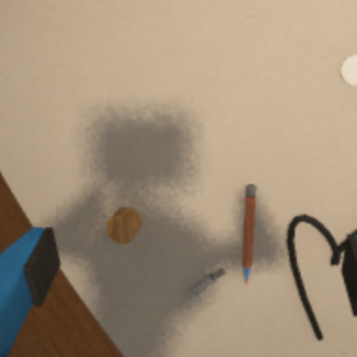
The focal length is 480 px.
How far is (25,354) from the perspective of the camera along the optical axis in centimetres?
148.4

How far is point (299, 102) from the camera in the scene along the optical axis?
0.331m

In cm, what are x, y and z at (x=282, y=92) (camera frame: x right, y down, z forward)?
(7.4, -6.1, 33.2)

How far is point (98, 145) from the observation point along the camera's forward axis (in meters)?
0.367

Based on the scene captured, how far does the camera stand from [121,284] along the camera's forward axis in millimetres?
401

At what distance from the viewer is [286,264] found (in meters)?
0.370

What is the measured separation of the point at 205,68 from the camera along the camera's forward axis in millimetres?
336

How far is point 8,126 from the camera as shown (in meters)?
0.377

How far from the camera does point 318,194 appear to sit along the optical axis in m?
0.349

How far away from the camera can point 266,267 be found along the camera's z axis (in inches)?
14.73
